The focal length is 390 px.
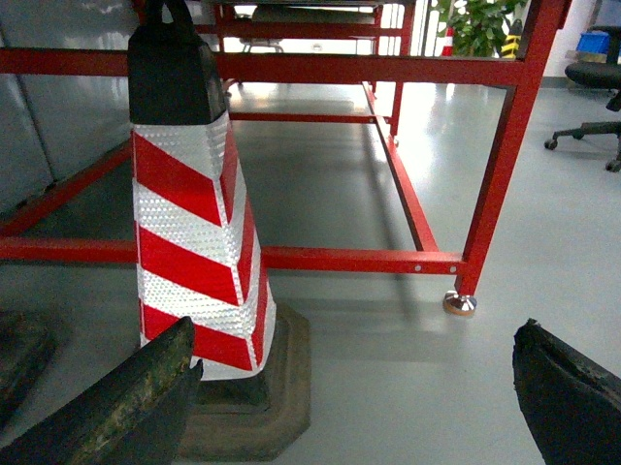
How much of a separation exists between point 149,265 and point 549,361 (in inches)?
22.01

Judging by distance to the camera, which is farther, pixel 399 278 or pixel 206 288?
pixel 399 278

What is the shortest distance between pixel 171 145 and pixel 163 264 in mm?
174

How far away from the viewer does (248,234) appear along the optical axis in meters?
0.64

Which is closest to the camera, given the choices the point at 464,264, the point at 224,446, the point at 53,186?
the point at 224,446

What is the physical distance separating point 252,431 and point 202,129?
0.50 metres

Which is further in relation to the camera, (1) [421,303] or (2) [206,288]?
(1) [421,303]

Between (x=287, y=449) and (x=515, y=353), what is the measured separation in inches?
26.14

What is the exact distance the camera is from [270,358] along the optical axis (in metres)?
0.76

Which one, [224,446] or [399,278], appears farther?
[399,278]

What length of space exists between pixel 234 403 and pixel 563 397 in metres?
0.68

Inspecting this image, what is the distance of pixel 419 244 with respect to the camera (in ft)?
3.25

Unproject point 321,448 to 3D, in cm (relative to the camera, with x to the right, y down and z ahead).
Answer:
(0.9, 35.9, 66.8)

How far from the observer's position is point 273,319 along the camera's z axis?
768 mm

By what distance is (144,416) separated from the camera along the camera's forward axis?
7.0 cm

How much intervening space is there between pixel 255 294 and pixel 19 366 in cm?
48.2

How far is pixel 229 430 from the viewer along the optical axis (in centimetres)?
66.0

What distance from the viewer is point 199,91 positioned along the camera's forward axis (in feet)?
1.57

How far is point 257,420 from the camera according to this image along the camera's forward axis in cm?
67.2

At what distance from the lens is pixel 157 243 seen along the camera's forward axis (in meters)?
0.55

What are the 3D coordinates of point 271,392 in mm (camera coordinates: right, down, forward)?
(-83, 279, 709)

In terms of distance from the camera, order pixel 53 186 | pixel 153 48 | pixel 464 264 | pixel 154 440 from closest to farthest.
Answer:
pixel 154 440, pixel 153 48, pixel 464 264, pixel 53 186

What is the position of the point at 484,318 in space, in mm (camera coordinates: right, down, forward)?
(411, 192, 950)
